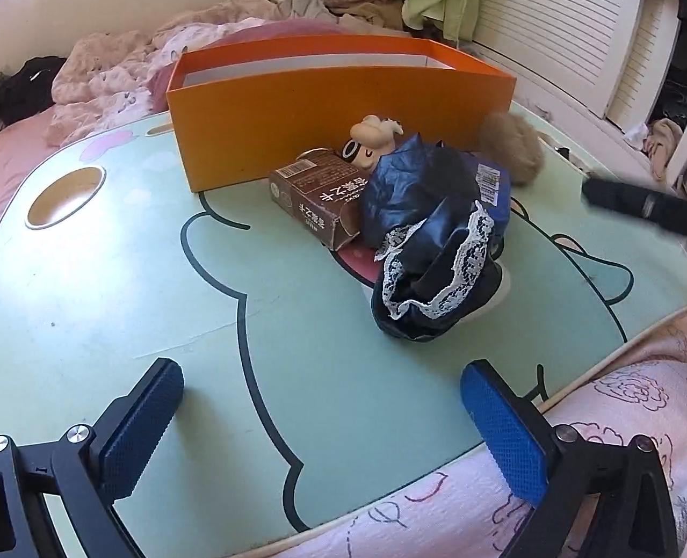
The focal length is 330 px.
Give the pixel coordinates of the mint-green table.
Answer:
(108,296)

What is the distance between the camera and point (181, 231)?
0.522 ft

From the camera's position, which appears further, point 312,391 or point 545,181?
point 545,181

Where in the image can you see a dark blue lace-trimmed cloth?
[430,242]

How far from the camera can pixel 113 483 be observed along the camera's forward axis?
0.173 ft

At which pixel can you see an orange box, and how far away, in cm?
[339, 97], 16.3 cm

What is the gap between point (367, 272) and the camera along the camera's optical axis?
153 millimetres

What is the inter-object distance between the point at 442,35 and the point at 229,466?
1247 millimetres

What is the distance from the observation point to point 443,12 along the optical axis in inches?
30.04

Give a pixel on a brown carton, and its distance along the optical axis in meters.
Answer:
(317, 199), 0.152 meters

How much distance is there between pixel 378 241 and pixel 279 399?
76 mm

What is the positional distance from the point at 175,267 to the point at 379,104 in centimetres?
14.6

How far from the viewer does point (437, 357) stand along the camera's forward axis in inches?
5.04

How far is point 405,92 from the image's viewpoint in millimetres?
179

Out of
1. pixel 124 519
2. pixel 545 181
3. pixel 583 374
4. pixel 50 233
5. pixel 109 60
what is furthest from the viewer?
pixel 109 60

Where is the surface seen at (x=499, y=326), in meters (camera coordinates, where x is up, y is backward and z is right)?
(-0.022, -0.140, 0.072)

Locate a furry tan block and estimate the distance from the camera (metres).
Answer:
(511, 145), 0.188 metres

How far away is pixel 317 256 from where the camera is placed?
6.14 inches

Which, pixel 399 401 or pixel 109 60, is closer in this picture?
pixel 399 401

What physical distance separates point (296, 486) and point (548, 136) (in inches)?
15.83

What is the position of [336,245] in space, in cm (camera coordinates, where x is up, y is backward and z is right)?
(1.6, -15.6, -0.3)

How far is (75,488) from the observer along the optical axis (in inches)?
1.59
